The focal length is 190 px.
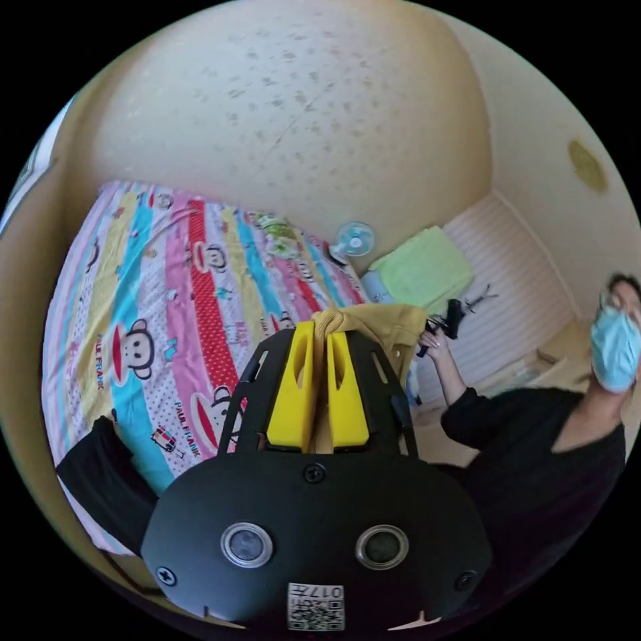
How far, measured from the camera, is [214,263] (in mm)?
768

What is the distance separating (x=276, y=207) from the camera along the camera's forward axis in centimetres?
124.1

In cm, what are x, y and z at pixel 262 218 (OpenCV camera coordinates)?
(-44.1, -78.3, 119.1)

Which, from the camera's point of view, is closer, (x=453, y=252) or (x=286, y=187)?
(x=286, y=187)

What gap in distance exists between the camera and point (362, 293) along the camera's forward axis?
169.1 centimetres

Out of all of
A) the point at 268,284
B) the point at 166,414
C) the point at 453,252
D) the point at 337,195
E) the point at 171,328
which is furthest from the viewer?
the point at 453,252

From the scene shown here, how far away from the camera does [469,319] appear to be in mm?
2071

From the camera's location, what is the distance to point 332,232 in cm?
169.1

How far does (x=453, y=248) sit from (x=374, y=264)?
1066 mm

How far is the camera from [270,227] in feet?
3.88

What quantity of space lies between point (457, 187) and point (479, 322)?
1.72m

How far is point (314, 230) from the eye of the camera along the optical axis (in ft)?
5.23

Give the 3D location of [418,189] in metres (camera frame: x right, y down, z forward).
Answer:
(0.979, -1.406, 1.483)

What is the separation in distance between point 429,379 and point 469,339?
840 millimetres

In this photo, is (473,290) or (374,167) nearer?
(374,167)

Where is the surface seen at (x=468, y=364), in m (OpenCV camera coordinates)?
(2.000, 0.514, 2.122)

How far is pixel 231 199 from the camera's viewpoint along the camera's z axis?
102.6 cm

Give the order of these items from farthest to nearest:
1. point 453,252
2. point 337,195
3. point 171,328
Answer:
1. point 453,252
2. point 337,195
3. point 171,328

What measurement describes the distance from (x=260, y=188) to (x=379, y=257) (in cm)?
176.4

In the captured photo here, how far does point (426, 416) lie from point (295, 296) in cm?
247.2

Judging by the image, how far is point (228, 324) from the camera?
2.233 ft

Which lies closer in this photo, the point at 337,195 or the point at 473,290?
the point at 337,195

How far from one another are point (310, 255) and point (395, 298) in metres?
1.32
